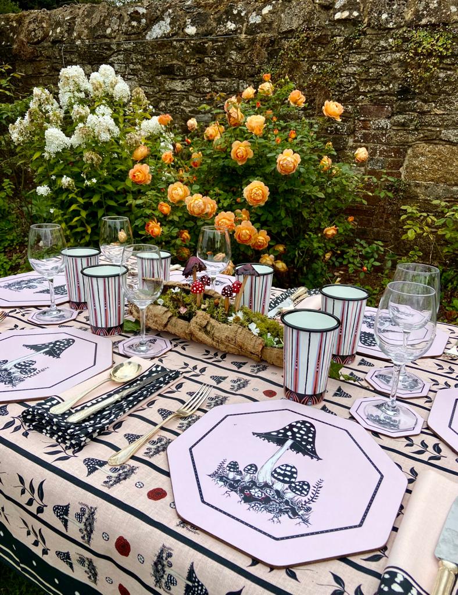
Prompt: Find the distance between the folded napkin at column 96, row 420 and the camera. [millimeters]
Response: 743 millimeters.

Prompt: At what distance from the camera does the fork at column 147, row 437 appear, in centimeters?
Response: 72.4 centimeters.

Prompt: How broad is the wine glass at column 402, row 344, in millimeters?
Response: 70 millimeters.

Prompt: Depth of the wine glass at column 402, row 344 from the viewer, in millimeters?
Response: 776 millimeters.

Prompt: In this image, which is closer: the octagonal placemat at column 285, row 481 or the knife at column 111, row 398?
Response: The octagonal placemat.

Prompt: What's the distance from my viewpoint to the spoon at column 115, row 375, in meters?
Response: 0.842 meters.

